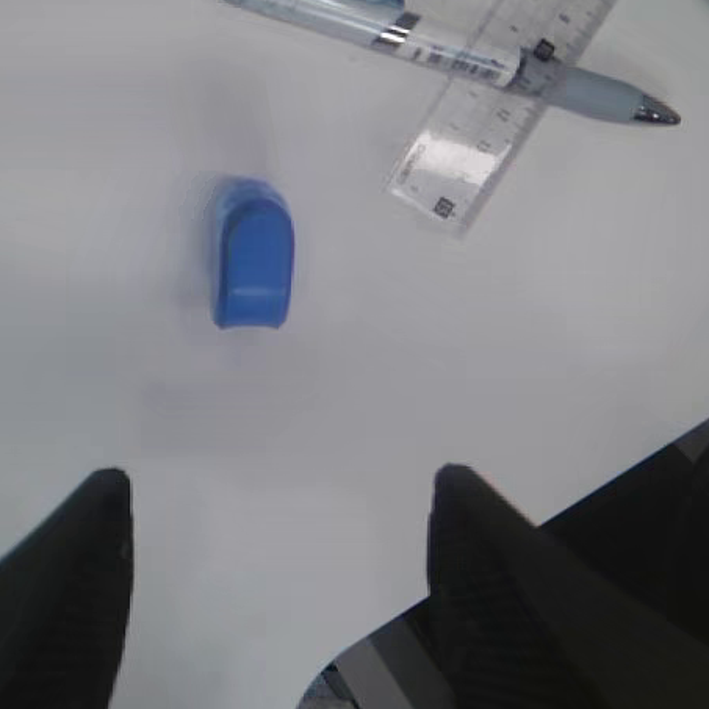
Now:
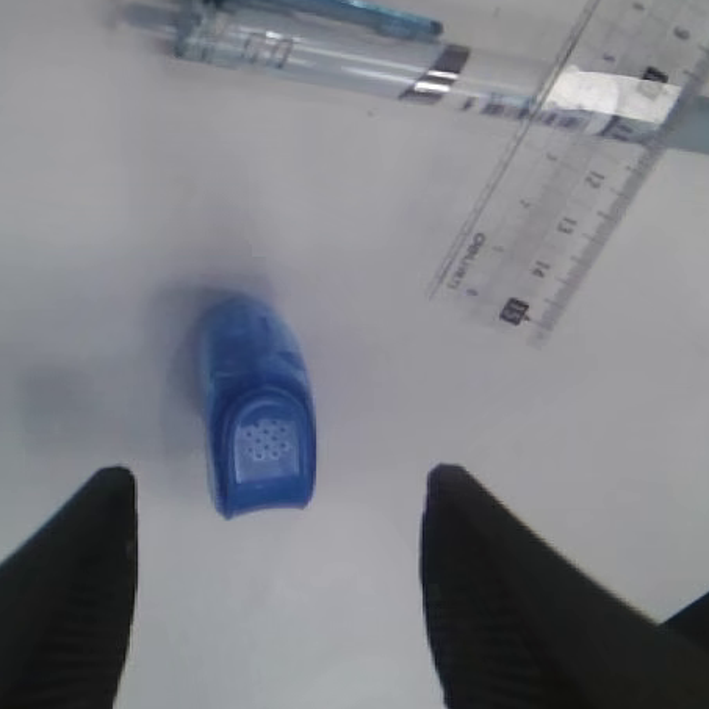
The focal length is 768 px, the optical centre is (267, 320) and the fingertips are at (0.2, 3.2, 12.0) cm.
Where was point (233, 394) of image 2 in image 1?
[238, 214]
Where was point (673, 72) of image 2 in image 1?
[559, 44]
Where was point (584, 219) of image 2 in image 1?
[496, 144]
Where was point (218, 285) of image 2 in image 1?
[234, 171]
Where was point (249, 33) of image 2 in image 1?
out of view
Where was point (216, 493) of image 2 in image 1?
[217, 306]
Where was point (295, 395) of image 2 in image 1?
[281, 217]
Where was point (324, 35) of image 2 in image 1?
out of view
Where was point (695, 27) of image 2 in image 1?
[574, 15]
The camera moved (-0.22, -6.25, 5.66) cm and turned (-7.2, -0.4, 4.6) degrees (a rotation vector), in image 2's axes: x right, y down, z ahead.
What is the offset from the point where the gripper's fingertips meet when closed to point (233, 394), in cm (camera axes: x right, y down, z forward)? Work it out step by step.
Same point in image 1: (238, 214)
Lens distortion: small
Corrected for the turn = (238, 214) rotated by (7.2, 0.4, -4.6) degrees = (230, 116)
Disparity in y = 116 - 394 = -278 px
Pixels from centre = 116 - 320 = -204 px
Depth = (focal length * move down - pixels from centre * move ahead) / disparity = (768 * (-6.25) - (-204) * 5.66) / (-278) = (-4800 - (-1154.64)) / (-278) = -3645.36 / (-278) = 13.1 cm
Right of the camera = (x - centre x) * depth / focal length = (233 - 267) * 13.1 / 768 = -0.6 cm
Down from the camera = (y - centre y) * depth / focal length = (394 - 320) * 13.1 / 768 = 1.3 cm
From the fingertips = (right, down, depth) - fingertips = (-0.6, 1.3, 13.1) - (0.2, 3.2, 12.0) = (-0.8, -1.9, 1.1) cm
Is that point where the fingertips would close? no
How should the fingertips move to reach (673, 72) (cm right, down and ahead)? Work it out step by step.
Same point in image 1: (559, 44)
Lens distortion: small
Corrected for the turn = (559, 44) rotated by (7.2, 0.4, -4.6) degrees = (554, -96)
Disparity in y = -96 - 72 = -168 px
Pixels from centre = -96 - 320 = -416 px
Depth = (focal length * move down - pixels from centre * move ahead) / disparity = (768 * (-6.25) - (-416) * 5.66) / (-168) = (-4800 - (-2354.56)) / (-168) = -2445.44 / (-168) = 14.6 cm
Right of the camera = (x - centre x) * depth / focal length = (673 - 267) * 14.6 / 768 = 7.7 cm
Down from the camera = (y - centre y) * depth / focal length = (72 - 320) * 14.6 / 768 = -4.7 cm
From the fingertips = (right, down, depth) - fingertips = (7.7, -4.7, 14.6) - (0.2, 3.2, 12.0) = (7.5, -7.9, 2.6) cm
Is that point where the fingertips would close? no
